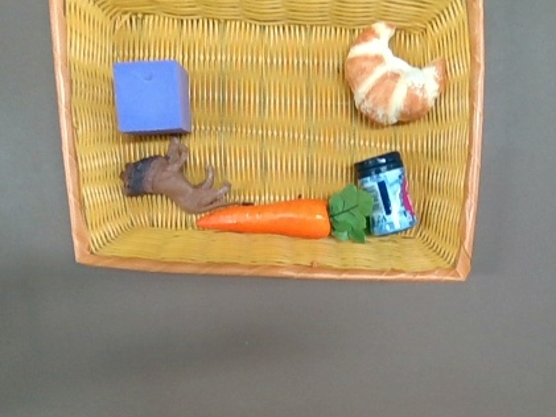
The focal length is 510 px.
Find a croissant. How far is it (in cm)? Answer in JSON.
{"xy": [395, 91], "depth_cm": 48.4}
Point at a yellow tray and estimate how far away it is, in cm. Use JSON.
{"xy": [260, 29], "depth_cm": 51.8}
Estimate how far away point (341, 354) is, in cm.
57.6
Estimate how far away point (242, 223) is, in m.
0.537
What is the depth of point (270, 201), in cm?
55.2
